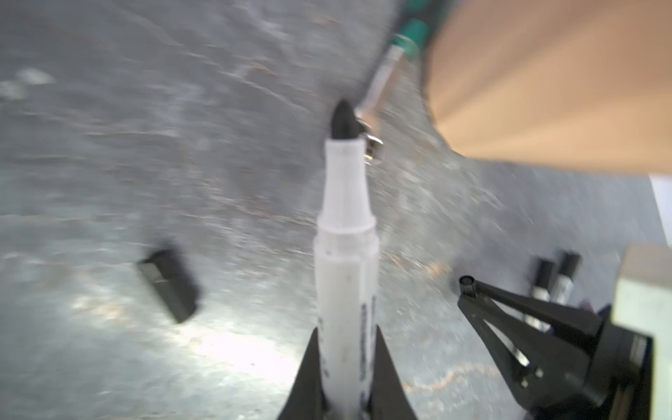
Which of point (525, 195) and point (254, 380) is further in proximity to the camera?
point (525, 195)

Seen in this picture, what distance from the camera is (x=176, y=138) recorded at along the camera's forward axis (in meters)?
0.119

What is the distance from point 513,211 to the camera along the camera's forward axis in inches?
9.81

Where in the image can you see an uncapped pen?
[345,236]

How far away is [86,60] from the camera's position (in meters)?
0.102

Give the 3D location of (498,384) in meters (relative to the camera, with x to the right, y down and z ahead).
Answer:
(0.184, 0.194, 0.276)

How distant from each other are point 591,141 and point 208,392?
23.4cm

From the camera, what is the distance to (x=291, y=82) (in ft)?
0.456

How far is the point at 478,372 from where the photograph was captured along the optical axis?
0.837ft

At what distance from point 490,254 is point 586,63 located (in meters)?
0.186

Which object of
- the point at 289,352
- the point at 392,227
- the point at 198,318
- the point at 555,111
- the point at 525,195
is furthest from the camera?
the point at 525,195

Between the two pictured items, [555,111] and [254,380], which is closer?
[555,111]

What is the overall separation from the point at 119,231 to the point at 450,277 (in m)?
0.238

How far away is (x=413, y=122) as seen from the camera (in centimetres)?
18.0

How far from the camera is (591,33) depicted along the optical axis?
0.089m

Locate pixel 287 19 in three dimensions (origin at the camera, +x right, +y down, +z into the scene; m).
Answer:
(-0.031, -0.099, 0.134)

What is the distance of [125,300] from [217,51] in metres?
0.126

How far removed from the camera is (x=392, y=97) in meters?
0.170
